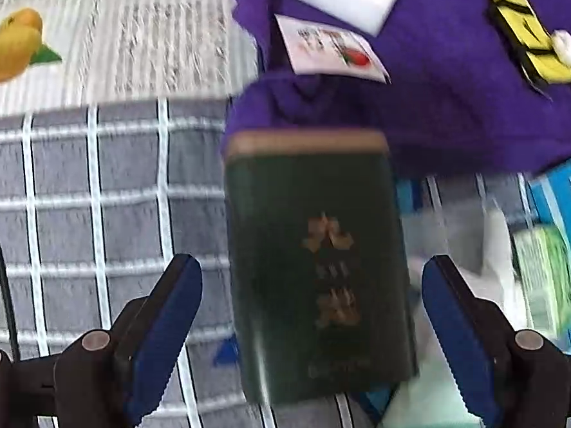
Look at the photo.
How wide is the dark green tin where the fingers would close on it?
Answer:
It measures about 77 millimetres.
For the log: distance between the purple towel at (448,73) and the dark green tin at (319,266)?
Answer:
Straight line: 195 millimetres.
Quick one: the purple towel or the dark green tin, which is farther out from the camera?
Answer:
The purple towel.
